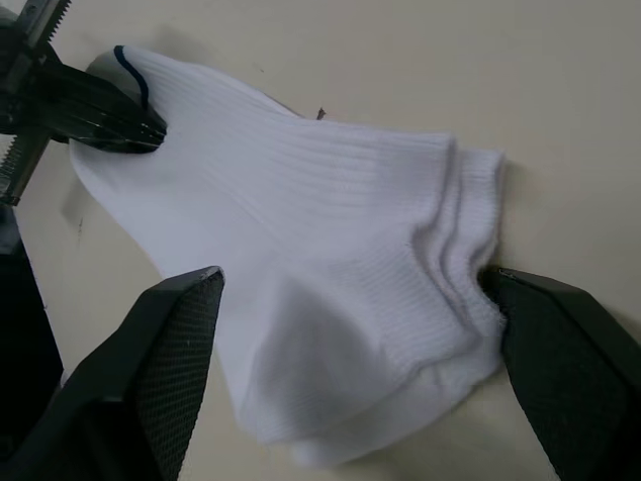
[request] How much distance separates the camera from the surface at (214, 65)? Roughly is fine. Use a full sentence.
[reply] The photo places the surface at (214, 65) at a depth of 20cm.
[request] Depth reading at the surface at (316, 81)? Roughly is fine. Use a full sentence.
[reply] Along the camera's viewing axis, the surface at (316, 81) is 16cm out.
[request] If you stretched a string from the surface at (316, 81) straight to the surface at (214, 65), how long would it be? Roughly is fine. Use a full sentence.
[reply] The estimated distance from the surface at (214, 65) to the surface at (316, 81) is 7cm.
